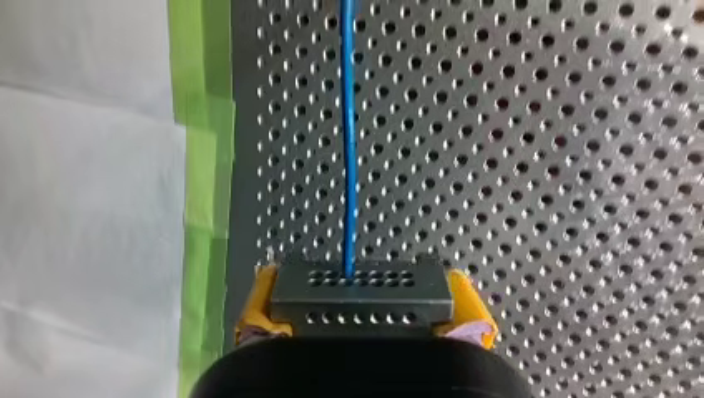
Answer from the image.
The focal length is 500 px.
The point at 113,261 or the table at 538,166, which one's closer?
The table at 538,166.
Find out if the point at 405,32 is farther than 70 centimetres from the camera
Nope
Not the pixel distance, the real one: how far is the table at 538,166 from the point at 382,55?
It comes to 12.9 centimetres.
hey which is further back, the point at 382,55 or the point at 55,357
The more distant is the point at 55,357.
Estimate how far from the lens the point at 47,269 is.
Looks like 50.4 centimetres.
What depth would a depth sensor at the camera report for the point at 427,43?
The depth is 32.9 centimetres.
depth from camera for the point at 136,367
50.2 centimetres from the camera.
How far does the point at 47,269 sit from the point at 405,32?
Looks like 42.2 centimetres.
